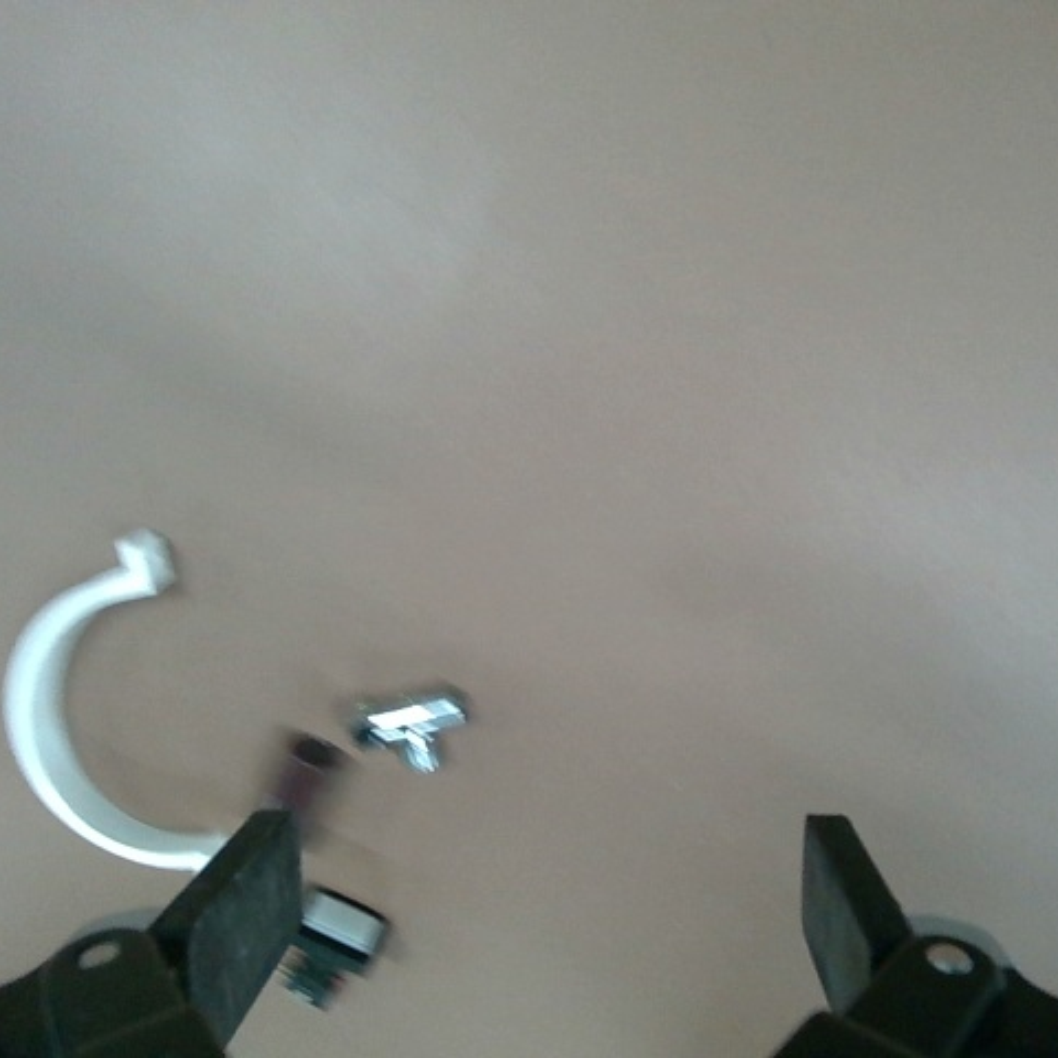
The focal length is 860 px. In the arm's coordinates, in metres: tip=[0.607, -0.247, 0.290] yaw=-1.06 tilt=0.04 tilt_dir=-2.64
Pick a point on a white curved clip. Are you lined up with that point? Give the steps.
White curved clip: pixel (36, 726)
Going straight down, the gripper lands at: (585, 584)
Gap right in the image: about -0.299 m
Gap up in the image: about -0.071 m
Image right, in the arm's axes = (cos(yaw), sin(yaw)) = (cos(-1.06), sin(-1.06)) = (0.489, -0.872)
Image up, in the arm's axes = (-sin(yaw), cos(yaw)) = (0.872, 0.489)
Move = gap right * image right + gap up * image up = -0.299 * (0.489, -0.872) + (-0.071) * (0.872, 0.489) = (-0.208, 0.226) m
Goal = tip + move = (0.607, -0.247) + (-0.208, 0.226) = (0.399, -0.021) m
Distance to move = sqrt((-0.208)^2 + 0.226^2) = 0.307 m
Lined up (within 0.02 m)? 0.307 >= 0.02, so no
